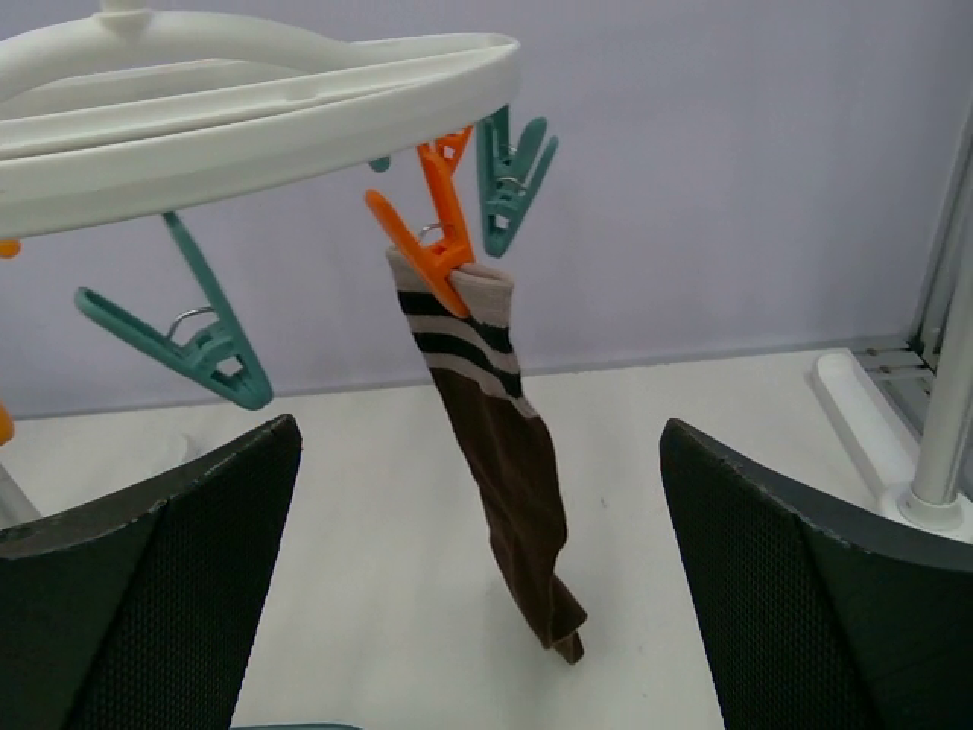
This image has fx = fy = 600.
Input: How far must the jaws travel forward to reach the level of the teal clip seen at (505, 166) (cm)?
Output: Roughly 13.1 centimetres
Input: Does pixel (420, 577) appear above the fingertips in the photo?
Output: No
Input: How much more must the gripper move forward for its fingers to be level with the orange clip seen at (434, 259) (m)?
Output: Roughly 0.081 metres
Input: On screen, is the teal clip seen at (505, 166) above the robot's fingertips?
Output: Yes
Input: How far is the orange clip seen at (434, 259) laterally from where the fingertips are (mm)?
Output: Left: 17 millimetres
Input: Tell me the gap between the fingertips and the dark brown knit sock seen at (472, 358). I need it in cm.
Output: Roughly 8.4 centimetres
